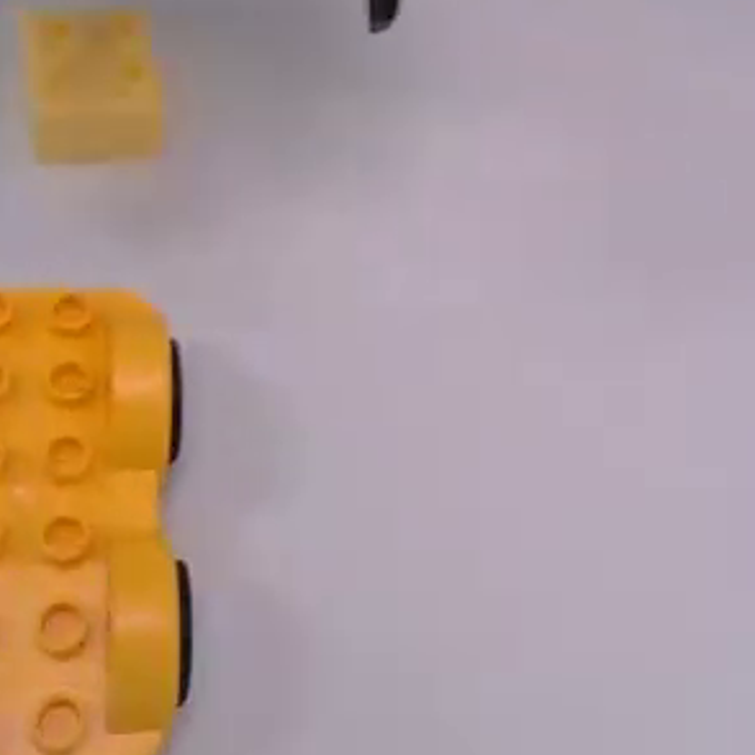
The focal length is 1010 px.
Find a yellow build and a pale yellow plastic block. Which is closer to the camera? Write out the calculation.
Yellow build: pixel (16, 594), depth ≈ 17.7 cm
Pale yellow plastic block: pixel (91, 68), depth ≈ 25.9 cm
Depths: 17.7 < 25.9
Closer: yellow build
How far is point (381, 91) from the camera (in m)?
0.30
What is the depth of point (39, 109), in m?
0.25
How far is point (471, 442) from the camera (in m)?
0.24
